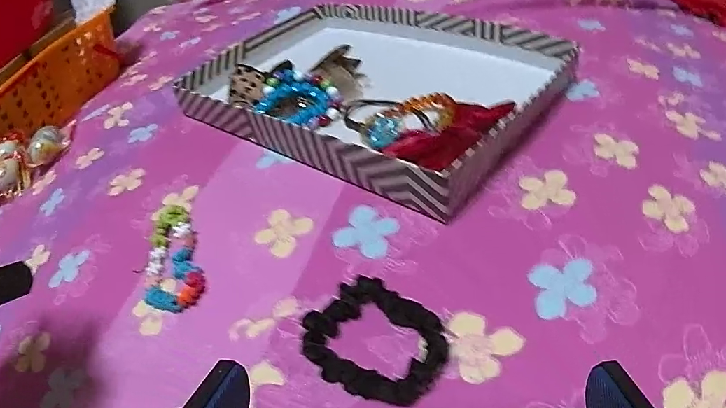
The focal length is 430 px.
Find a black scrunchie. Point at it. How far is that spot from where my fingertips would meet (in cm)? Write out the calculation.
Where the fingertips would meet: pixel (414, 366), depth: about 12.9 cm
Black scrunchie: pixel (405, 313), depth: about 20.3 cm
Ahead = object depth - fingertip depth = 20.3 - 12.9 = 7.4 cm
Right of the fingertips: about -0.4 cm
Down from the fingertips: about -0.5 cm
Total distance = sqrt(ahead^2 + right^2 + down^2) = sqrt(7.4^2 + (-0.4)^2 + (-0.5)^2) = 7.4 cm
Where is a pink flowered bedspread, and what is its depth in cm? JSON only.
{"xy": [715, 218], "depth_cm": 23.1}
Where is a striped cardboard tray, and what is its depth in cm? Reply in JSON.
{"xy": [432, 193], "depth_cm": 23.5}
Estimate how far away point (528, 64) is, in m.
0.38
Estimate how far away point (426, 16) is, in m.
0.41
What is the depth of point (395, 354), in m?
0.20
